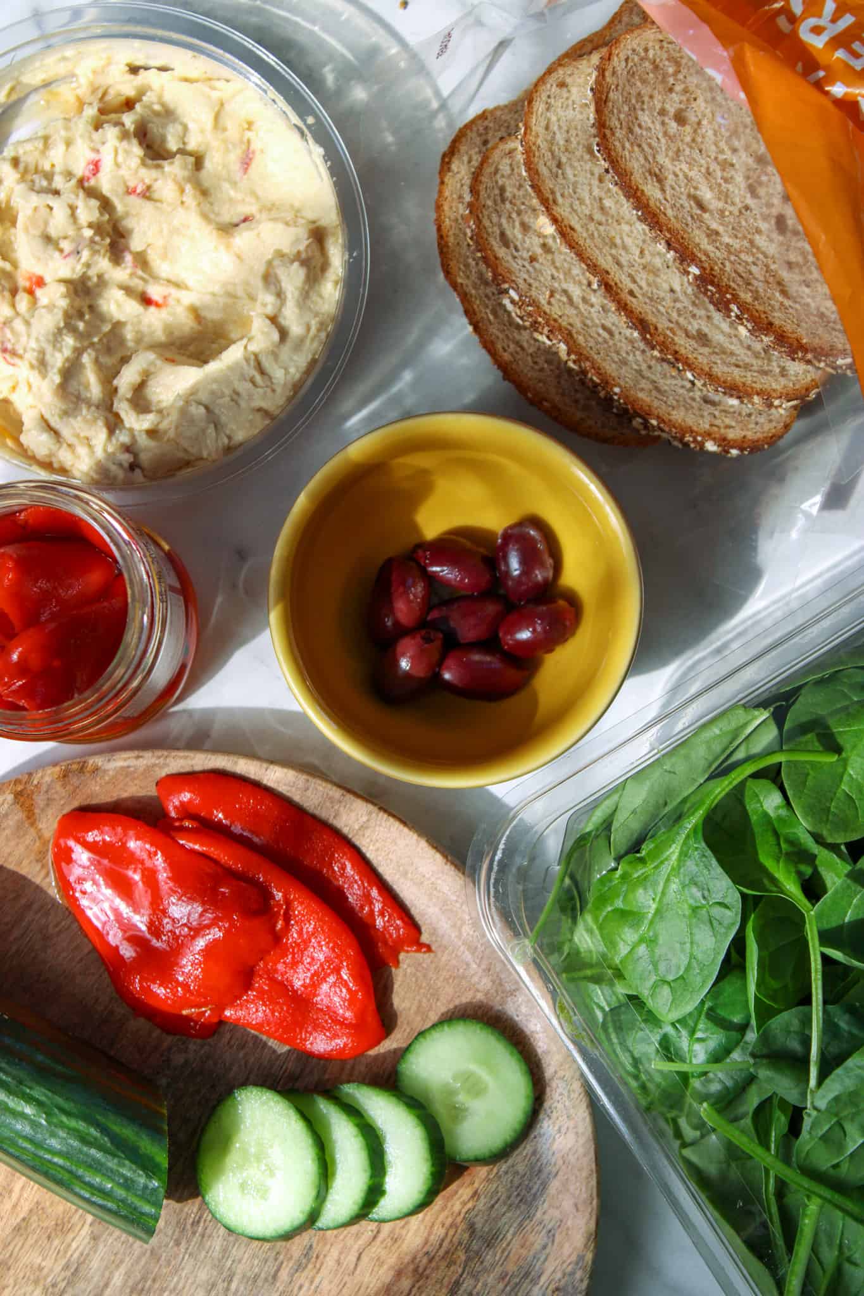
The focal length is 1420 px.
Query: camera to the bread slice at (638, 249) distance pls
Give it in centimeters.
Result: Roughly 39.6cm from the viewpoint.
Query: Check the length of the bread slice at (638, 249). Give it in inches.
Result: Best guess, 4.3in.
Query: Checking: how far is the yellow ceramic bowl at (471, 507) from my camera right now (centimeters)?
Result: Roughly 42.1cm from the viewpoint.
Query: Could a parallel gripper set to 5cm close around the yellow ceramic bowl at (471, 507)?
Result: nope
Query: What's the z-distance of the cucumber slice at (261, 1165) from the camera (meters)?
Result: I'd estimate 0.403m.
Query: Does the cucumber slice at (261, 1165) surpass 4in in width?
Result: nope
